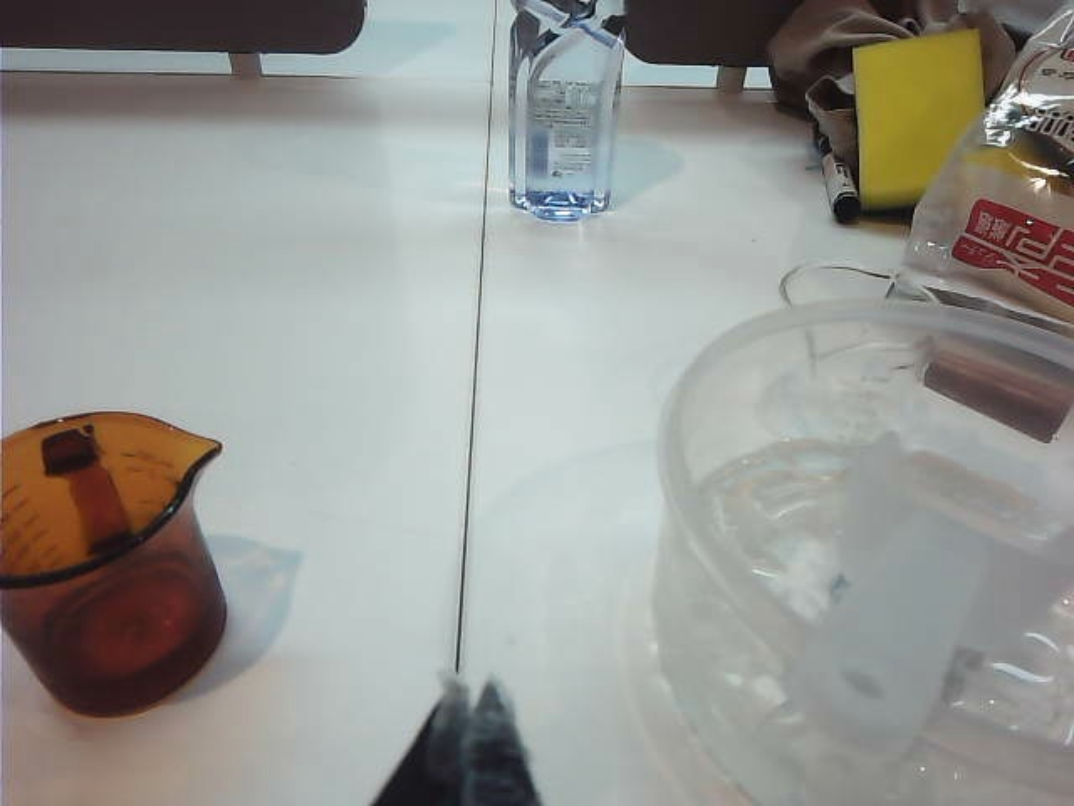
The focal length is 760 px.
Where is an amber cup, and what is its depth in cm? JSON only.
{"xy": [103, 563], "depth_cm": 16.9}
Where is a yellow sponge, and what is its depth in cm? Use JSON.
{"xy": [917, 109], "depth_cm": 44.7}
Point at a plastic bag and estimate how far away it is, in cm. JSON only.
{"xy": [1024, 183], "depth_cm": 33.3}
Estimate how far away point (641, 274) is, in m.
0.403
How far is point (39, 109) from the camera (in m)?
0.559
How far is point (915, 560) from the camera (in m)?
0.162
